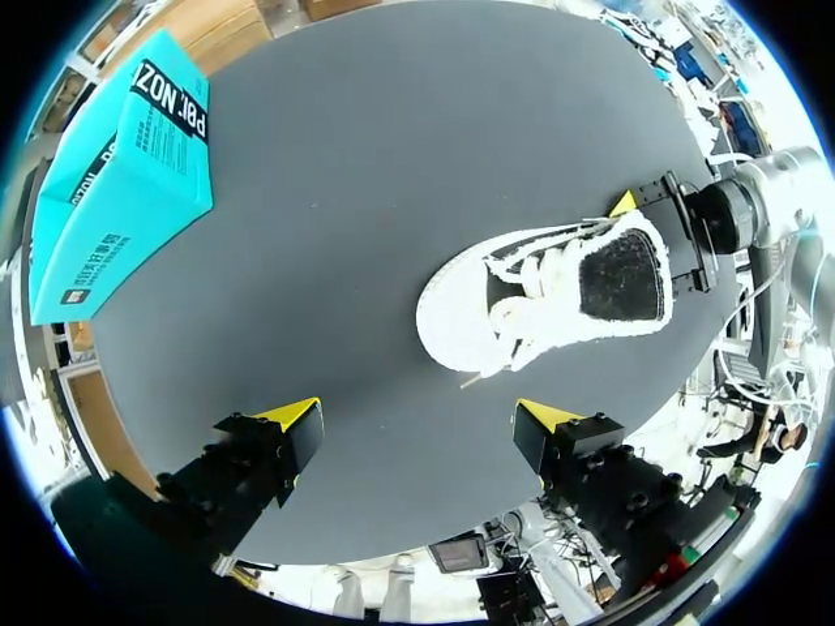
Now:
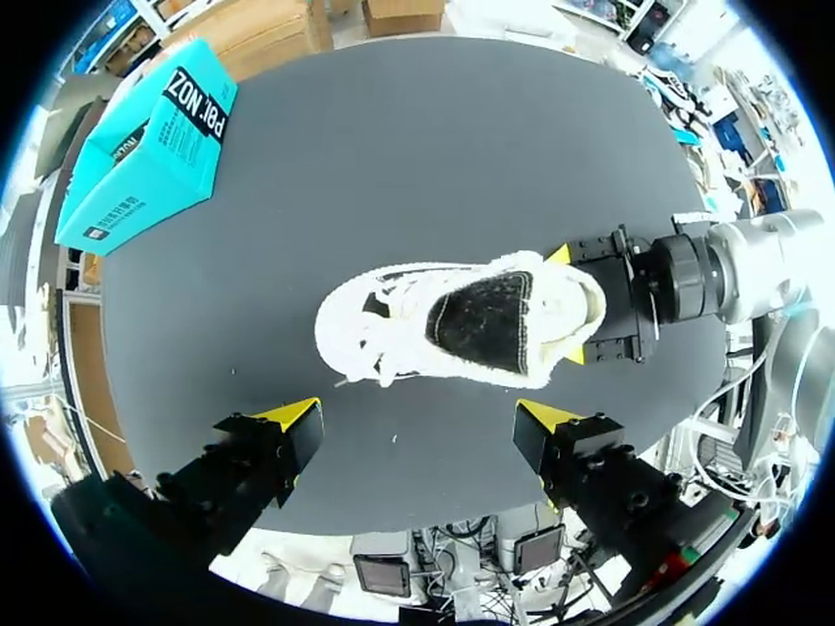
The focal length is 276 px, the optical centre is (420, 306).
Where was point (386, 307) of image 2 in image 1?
[520, 286]
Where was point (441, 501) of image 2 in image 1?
hidden
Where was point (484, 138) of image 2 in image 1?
[517, 97]
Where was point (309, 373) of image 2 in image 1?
[408, 381]
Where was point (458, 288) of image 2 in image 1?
[591, 254]
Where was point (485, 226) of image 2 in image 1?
[547, 185]
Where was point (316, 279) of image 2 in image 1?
[390, 273]
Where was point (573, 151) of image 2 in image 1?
[592, 104]
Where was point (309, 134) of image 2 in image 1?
[325, 111]
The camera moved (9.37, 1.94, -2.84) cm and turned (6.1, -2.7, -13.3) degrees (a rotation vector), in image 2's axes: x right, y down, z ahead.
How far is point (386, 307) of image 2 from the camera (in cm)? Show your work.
Match in image 1: (520, 286)
Lens distortion: small
With the camera's turn undone = (520, 286) rotated by (-6.1, 2.7, 13.3) degrees = (534, 341)
Parallax in x = 534 − 386 = 148 px
Pixels from centre = 534 − 420 = 114 px
Depth = (focal length × move right − pixels from centre × move ahead) / parallax = (276 × 9.37 − 114 × (-2.84)) / 148 = (2586.12 − (-323.76)) / 148 = 2909.88 / 148 = 19.7 cm
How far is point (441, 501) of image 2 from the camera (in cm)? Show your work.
Match in image 1: hidden, so can't triangulate
Depth by eye ≈ 25.1 cm
